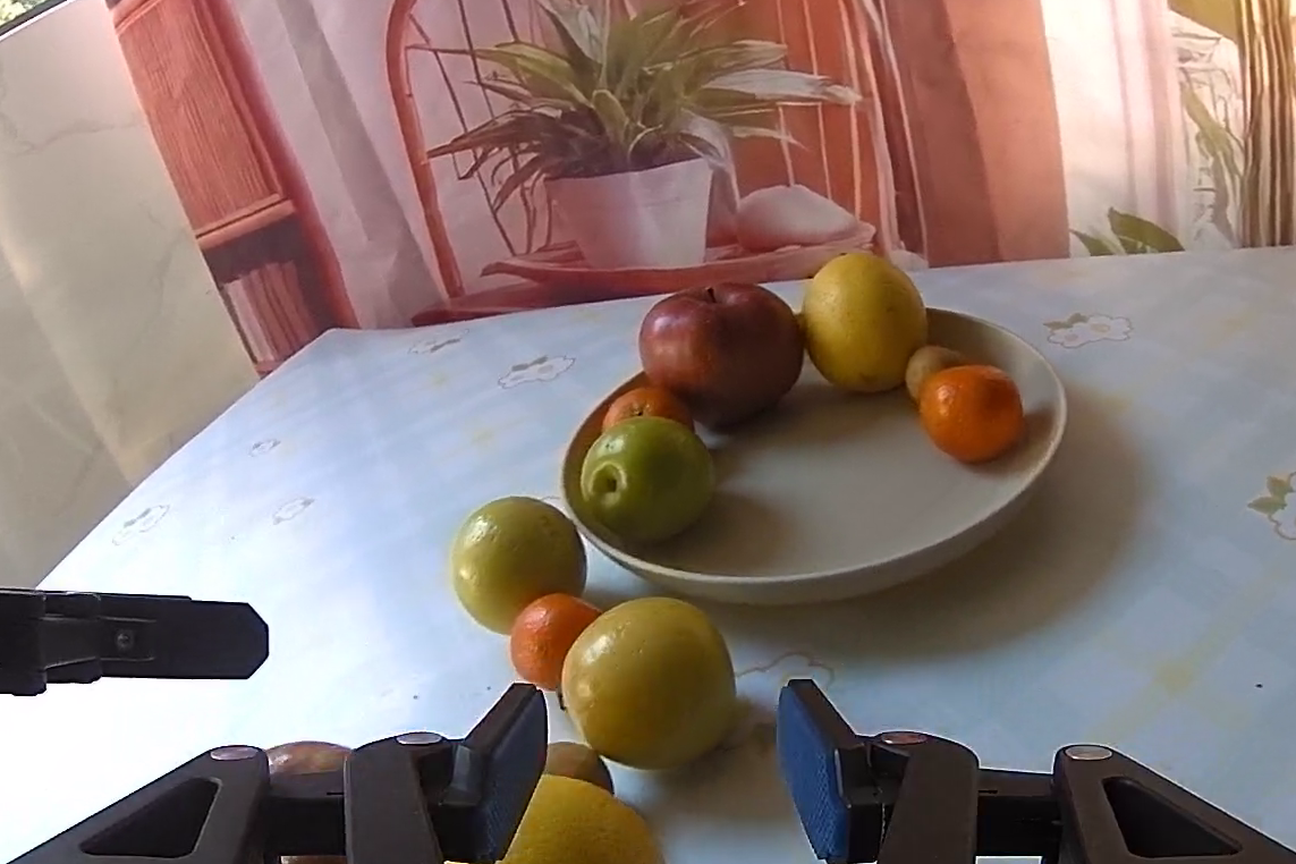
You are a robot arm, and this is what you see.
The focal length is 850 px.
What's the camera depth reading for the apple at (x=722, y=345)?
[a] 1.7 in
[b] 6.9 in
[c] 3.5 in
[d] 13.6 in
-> [d]
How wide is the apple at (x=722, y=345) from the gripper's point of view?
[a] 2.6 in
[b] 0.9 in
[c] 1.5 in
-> [a]
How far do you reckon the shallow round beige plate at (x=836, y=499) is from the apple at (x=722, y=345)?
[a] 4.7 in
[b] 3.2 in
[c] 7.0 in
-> [b]
